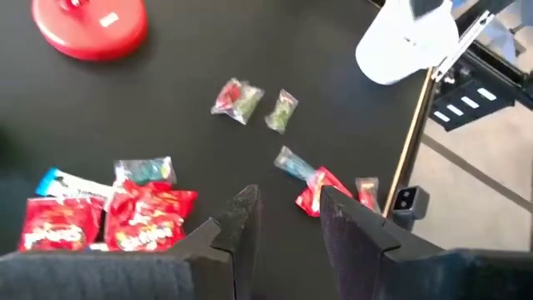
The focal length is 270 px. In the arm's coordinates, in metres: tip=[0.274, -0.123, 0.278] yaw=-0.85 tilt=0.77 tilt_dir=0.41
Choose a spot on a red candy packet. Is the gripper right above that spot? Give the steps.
Red candy packet: pixel (62, 222)
Going straight down, the gripper lands at: (215, 240)
Error right in the image ≈ -0.182 m
Error up in the image ≈ 0.016 m
Image right, in the arm's axes = (cos(yaw), sin(yaw)) = (cos(-0.85), sin(-0.85)) = (0.660, -0.751)
Image up, in the arm's axes = (-sin(yaw), cos(yaw)) = (0.751, 0.660)
Move = error right · image right + error up · image up = -0.182 · (0.660, -0.751) + 0.016 · (0.751, 0.660) = (-0.108, 0.147) m
Target = tip + move = (0.274, -0.123) + (-0.108, 0.147) = (0.166, 0.024) m
Distance to move = √((-0.108)² + 0.147²) = 0.182 m
Lined up (within 0.02 m)? 0.182 ≥ 0.02, so no
